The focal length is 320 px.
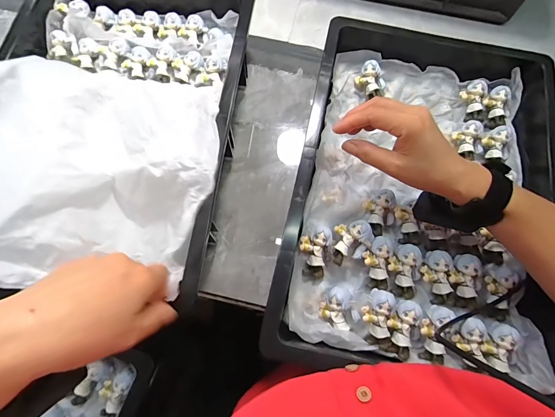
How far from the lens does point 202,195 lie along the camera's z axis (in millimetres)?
313

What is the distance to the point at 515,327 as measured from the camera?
344mm

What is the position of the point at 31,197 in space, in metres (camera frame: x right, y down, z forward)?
(-0.218, -0.010, 0.297)

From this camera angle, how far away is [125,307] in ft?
0.729

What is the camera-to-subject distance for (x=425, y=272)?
1.227 feet

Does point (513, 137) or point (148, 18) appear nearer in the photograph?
point (513, 137)

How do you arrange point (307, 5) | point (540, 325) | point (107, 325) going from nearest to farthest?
point (107, 325) → point (540, 325) → point (307, 5)

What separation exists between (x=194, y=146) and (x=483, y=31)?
494mm

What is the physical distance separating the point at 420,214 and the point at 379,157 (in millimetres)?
93

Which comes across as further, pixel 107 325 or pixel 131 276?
pixel 131 276

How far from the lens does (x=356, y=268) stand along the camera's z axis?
1.285 ft

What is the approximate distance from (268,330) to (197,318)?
33.3 centimetres

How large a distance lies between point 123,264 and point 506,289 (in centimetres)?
38.5

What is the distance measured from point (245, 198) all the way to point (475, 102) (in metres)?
0.336

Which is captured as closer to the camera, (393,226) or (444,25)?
(393,226)

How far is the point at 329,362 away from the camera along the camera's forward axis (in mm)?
303

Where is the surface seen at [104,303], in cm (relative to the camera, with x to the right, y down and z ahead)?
(-10.9, 6.0, 21.0)

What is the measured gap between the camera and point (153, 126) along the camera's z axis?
356mm

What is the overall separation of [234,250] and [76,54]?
346 millimetres

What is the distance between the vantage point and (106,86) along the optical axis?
393mm

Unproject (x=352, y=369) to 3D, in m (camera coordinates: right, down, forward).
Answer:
(0.065, 0.138, 0.279)

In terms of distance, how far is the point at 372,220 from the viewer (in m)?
0.396

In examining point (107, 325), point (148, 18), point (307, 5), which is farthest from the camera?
point (307, 5)
